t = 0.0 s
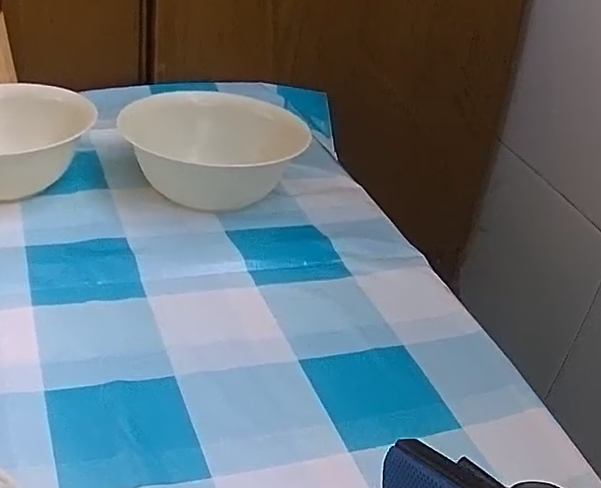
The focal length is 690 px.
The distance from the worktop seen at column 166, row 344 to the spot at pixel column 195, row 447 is 0.062 m.
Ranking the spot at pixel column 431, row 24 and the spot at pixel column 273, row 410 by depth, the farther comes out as the spot at pixel column 431, row 24.
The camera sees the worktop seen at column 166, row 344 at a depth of 0.307 m.
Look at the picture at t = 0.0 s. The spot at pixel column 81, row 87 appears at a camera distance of 0.547 m.
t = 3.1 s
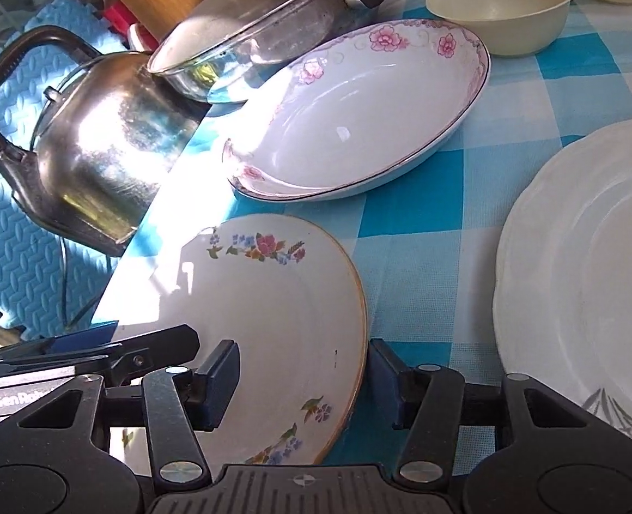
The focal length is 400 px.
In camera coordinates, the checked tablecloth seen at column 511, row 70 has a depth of 0.233 m.
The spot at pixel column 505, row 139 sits 0.204 m from the camera.
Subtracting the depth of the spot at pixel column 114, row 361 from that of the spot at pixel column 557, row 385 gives -0.033 m.
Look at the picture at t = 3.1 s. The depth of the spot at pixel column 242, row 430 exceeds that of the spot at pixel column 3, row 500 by 0.111 m.
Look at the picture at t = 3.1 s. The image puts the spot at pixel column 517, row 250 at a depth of 0.148 m.
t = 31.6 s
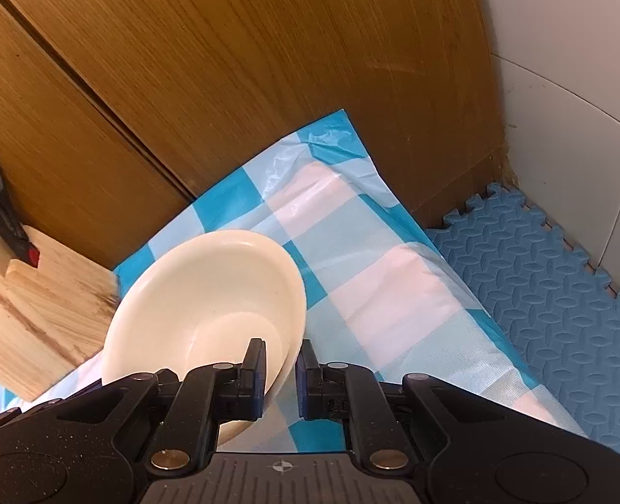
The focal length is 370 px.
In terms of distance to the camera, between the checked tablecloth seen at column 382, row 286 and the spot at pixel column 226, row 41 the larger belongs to the spot at pixel column 226, row 41.
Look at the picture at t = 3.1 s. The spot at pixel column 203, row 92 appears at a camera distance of 0.353 m.
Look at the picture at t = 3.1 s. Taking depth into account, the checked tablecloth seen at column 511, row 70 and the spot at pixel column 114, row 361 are 0.288 m apart.
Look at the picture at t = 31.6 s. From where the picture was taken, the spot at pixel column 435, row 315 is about 0.182 m away.
